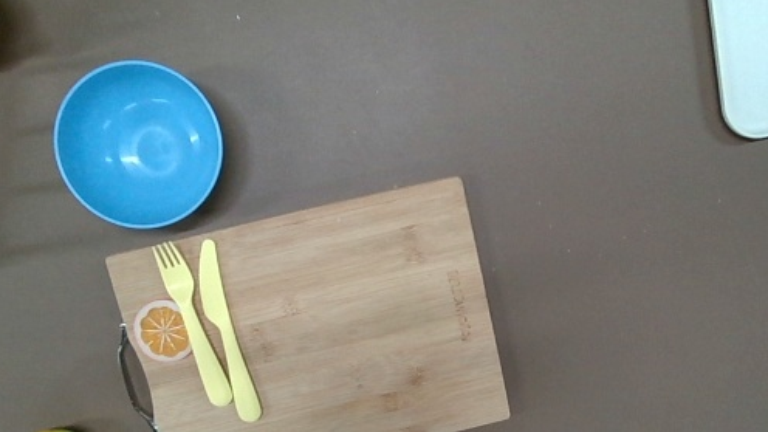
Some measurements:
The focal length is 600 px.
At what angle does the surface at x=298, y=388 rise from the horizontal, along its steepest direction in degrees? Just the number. 1
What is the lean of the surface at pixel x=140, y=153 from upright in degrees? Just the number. 82
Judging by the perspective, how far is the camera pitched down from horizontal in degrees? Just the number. 87
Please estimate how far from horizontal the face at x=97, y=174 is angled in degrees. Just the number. 49
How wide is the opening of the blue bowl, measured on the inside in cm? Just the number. 12
